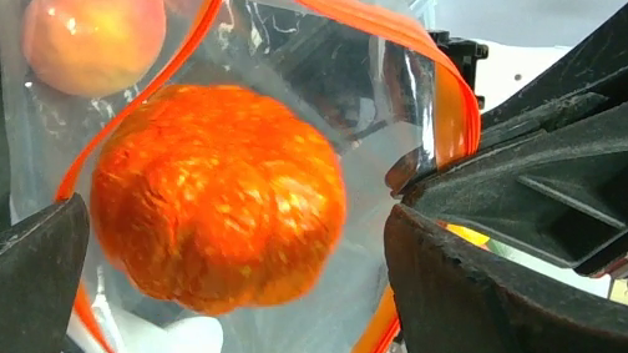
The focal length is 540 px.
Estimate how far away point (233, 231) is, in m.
0.138
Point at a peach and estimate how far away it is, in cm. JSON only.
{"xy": [79, 9], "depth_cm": 27.0}
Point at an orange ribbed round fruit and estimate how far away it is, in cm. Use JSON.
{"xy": [217, 185], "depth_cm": 14.1}
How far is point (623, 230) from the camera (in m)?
0.176
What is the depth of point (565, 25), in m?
0.692
